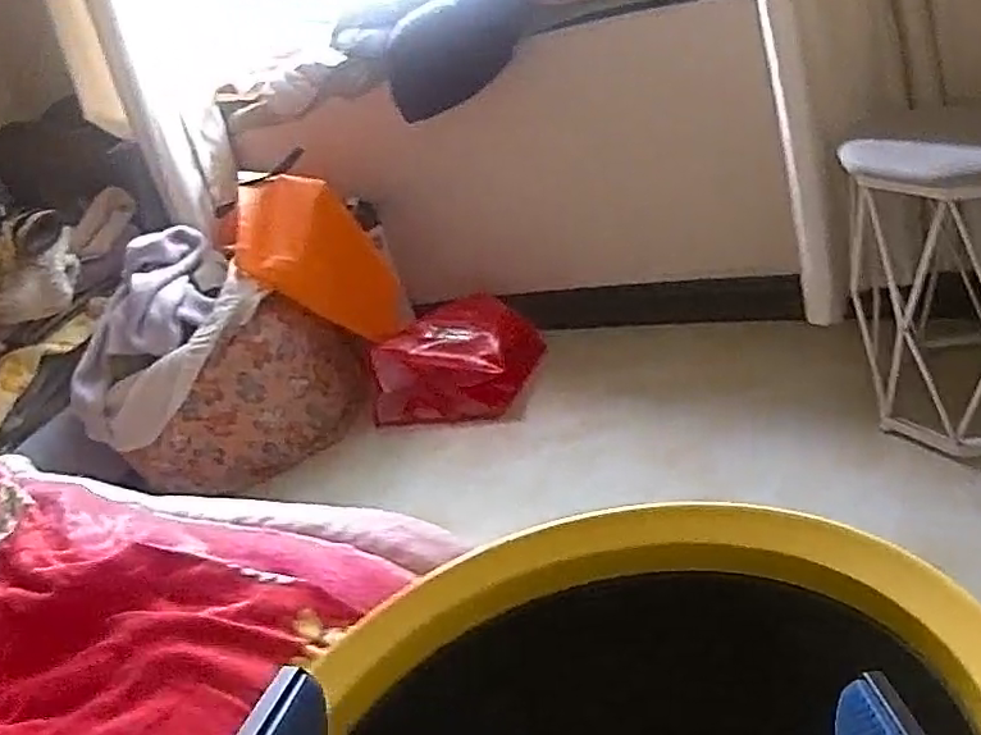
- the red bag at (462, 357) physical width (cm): 36
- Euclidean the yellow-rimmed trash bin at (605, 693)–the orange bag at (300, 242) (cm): 138
